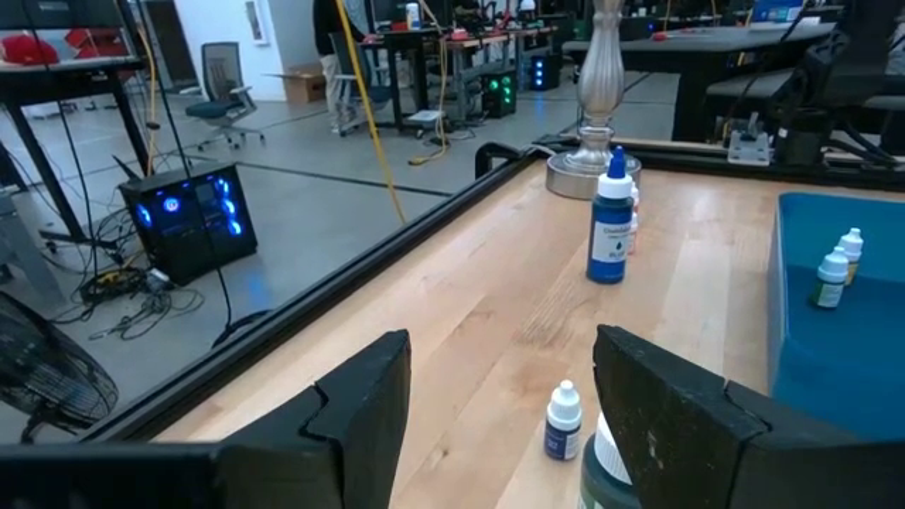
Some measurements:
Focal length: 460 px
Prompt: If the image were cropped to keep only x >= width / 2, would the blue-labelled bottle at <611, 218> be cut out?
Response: no

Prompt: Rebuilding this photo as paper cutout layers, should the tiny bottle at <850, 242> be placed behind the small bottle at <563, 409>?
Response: yes

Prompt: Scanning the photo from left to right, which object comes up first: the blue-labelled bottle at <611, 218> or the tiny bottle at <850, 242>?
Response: the blue-labelled bottle

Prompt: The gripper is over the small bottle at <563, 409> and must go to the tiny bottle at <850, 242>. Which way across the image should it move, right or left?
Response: right

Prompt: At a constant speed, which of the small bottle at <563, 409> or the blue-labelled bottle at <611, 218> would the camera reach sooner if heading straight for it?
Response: the small bottle

